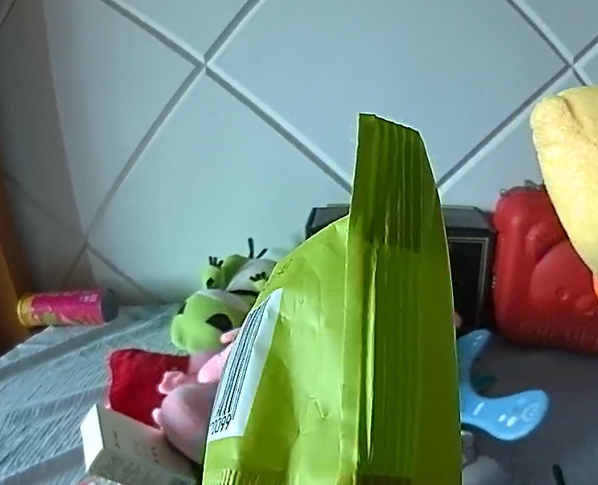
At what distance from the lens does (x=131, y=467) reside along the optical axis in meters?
0.411

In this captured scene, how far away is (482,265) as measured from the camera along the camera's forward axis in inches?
27.73

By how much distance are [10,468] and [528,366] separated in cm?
75.0

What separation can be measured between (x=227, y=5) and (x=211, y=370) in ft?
1.913

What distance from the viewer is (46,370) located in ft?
2.427

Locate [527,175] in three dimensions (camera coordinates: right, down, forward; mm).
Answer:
(383, -129, 773)

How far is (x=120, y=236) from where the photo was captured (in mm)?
926

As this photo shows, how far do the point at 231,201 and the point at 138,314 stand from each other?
280mm

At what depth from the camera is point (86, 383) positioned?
2.296 feet

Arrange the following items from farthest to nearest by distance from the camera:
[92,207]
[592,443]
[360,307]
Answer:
[92,207]
[592,443]
[360,307]

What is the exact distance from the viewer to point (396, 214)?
0.212 ft

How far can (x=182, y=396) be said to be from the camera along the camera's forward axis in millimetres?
468

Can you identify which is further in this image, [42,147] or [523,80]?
[42,147]

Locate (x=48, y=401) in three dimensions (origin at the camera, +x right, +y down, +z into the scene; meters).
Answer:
(-0.382, 0.225, 0.651)

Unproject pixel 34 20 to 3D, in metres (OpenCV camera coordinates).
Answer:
(-0.489, -0.456, 0.784)

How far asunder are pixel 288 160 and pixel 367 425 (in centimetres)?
79.4

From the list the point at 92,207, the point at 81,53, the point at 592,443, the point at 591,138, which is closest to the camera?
the point at 591,138

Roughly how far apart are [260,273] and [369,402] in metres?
0.696

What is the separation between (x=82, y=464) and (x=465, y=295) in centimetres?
59.7

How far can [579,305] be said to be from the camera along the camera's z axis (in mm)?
621

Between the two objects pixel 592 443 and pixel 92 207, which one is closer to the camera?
pixel 592 443

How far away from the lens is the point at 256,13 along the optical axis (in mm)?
748
